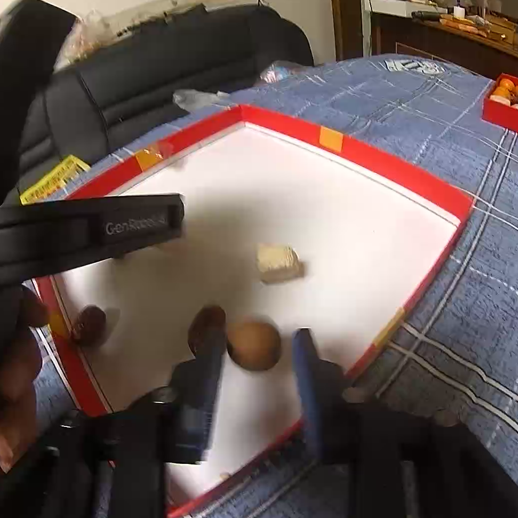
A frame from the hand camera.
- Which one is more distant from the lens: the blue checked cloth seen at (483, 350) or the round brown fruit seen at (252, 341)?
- The blue checked cloth
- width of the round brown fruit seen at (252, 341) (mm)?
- ~20 millimetres
